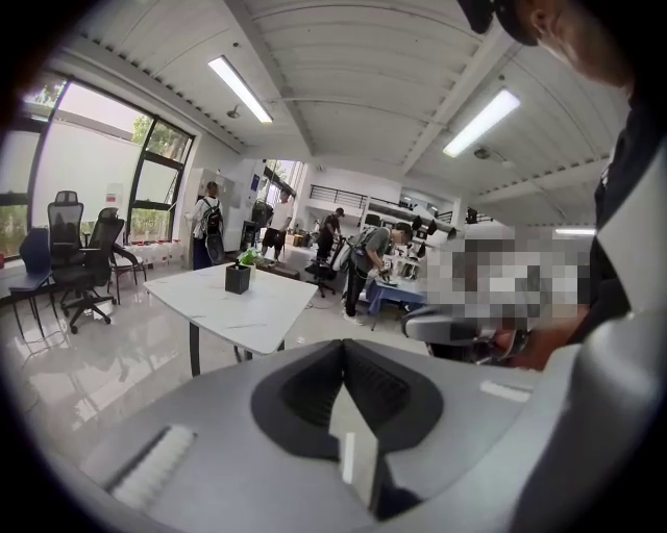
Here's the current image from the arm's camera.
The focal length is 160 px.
the holder @ column 238, row 278 depth estimate: 0.65 meters.
the point at column 369, row 267 observed depth: 2.07 meters.
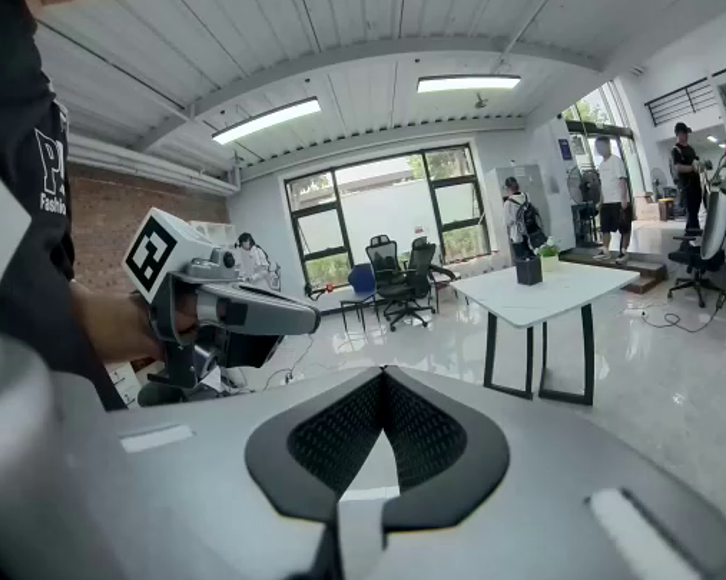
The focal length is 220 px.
the table @ column 559, row 294 depth estimate: 0.64 meters.
the point at column 531, row 368 observed depth: 0.76 meters.
